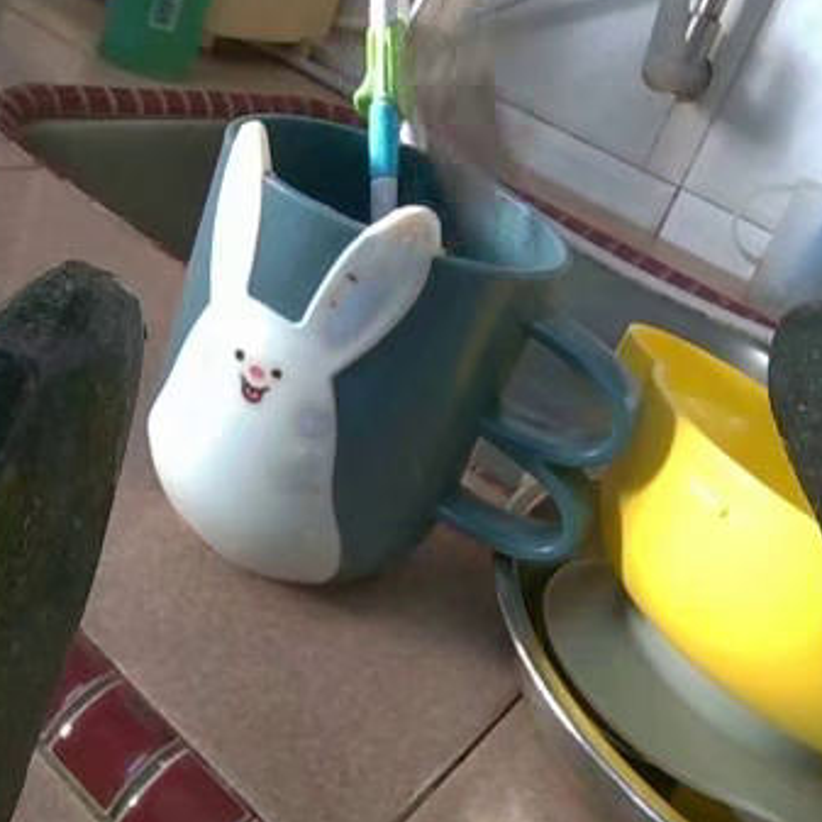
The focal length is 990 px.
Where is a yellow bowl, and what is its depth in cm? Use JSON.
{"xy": [711, 535], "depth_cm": 20.0}
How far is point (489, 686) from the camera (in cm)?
23.0
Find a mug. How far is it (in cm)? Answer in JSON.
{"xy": [342, 352], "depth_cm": 19.7}
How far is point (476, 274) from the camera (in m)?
0.193
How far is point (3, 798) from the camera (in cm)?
6.9
